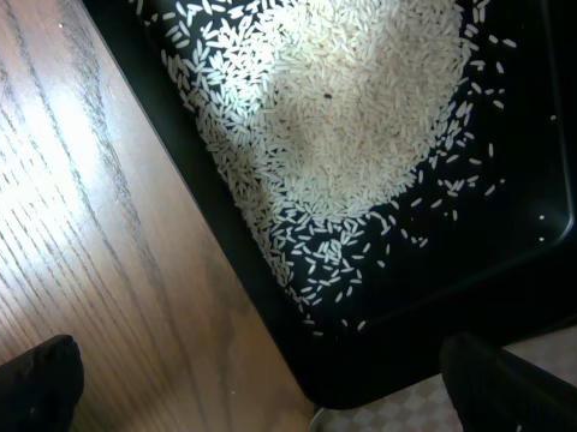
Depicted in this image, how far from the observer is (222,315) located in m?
0.220

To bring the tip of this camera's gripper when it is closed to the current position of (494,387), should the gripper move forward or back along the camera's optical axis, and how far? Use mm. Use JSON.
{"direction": "back", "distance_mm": 20}

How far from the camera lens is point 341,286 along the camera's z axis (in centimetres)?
22.1

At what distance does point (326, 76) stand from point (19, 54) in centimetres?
13.1

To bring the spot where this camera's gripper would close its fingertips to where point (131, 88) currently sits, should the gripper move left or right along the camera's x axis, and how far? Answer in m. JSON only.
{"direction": "left", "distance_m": 0.056}

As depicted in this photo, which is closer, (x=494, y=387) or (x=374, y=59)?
(x=494, y=387)

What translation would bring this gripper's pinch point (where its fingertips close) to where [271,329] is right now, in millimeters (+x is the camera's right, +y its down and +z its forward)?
(-1, 23, 101)

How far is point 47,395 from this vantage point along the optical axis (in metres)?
0.081

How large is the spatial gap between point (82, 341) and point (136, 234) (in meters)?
0.076

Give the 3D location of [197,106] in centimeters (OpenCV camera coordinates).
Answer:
(-4.1, -4.9, 17.1)

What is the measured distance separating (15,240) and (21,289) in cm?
2.9

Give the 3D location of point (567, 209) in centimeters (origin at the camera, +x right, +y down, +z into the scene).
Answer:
(15.4, -0.4, 22.6)

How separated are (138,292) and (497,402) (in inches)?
7.00

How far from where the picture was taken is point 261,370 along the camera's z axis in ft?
0.784

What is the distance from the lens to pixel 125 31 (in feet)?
0.504

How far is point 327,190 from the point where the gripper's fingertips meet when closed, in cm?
11.5

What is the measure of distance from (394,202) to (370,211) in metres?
0.013

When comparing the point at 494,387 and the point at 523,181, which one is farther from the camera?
the point at 523,181

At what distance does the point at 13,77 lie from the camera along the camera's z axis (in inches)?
6.17

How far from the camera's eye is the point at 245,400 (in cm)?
24.7

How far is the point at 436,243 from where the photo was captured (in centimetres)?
22.0

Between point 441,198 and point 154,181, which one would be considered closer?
point 154,181

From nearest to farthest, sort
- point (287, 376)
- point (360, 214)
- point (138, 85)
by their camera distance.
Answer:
point (138, 85) → point (360, 214) → point (287, 376)

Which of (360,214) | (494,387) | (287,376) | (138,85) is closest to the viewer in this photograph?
(494,387)

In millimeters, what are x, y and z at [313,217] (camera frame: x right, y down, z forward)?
(12, 1, 201)

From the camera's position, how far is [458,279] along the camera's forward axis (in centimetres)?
23.2

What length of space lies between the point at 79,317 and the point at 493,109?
239 mm
